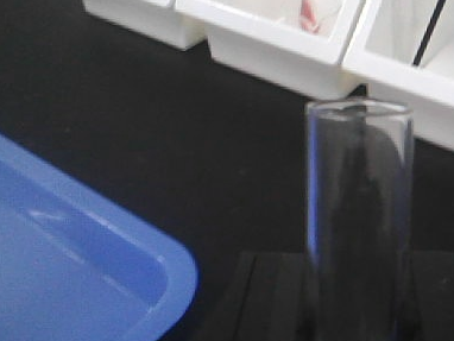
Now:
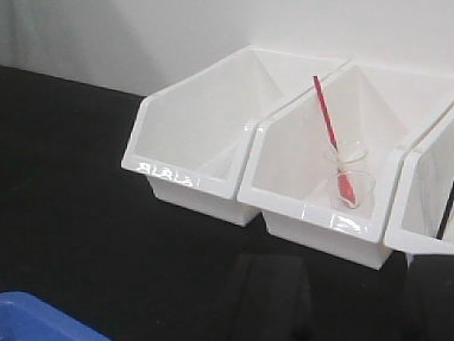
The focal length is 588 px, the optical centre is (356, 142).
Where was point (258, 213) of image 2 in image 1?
[202, 35]
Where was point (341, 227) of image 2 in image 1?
[295, 45]
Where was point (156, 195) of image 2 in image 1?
[85, 9]
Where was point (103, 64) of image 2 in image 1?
out of view
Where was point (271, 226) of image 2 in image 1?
[215, 49]
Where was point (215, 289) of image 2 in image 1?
[141, 108]
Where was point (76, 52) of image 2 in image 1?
out of view
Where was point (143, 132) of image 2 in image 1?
out of view
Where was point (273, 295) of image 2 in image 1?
on the gripper
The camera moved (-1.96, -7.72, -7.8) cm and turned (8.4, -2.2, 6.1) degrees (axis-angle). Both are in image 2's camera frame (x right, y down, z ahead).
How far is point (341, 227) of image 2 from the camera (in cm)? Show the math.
Same point in image 1: (295, 45)
Lens distortion: small
With the camera's turn undone = (295, 45) rotated by (-8.4, 2.2, -6.1) degrees = (313, 138)
Disparity in y = 138 - 227 = -89 px
Pixels from centre = 138 - 142 = -4 px
Depth = (focal length * move down - pixels from centre * move ahead) / disparity = (588 * (-7.72) - (-4) * (-7.8)) / (-89) = (-4539.36 - 31.2) / (-89) = -4570.56 / (-89) = 51.4 cm
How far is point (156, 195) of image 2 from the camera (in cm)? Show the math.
Same point in image 1: (85, 9)
Lens distortion: small
With the camera's turn undone = (85, 9) rotated by (-8.4, 2.2, -6.1) degrees = (109, 126)
Disparity in y = 126 - 195 = -69 px
Pixels from centre = 126 - 142 = -16 px
Depth = (focal length * move down - pixels from centre * move ahead) / disparity = (588 * (-7.72) - (-16) * (-7.8)) / (-69) = (-4539.36 - 124.8) / (-69) = -4664.16 / (-69) = 67.6 cm
